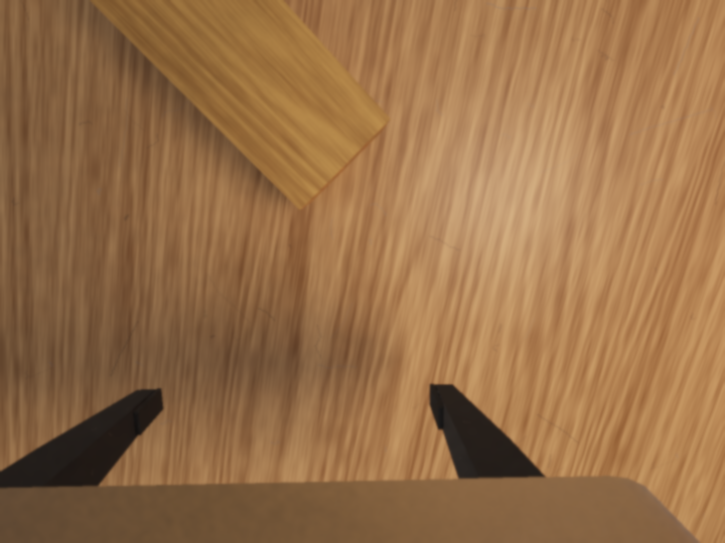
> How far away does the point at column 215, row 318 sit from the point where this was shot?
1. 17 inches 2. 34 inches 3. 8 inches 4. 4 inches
3.
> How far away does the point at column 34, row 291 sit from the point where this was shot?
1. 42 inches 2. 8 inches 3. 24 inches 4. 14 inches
2.
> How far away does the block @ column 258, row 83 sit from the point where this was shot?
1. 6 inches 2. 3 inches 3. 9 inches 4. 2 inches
1.
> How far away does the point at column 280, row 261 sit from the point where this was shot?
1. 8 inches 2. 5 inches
1.
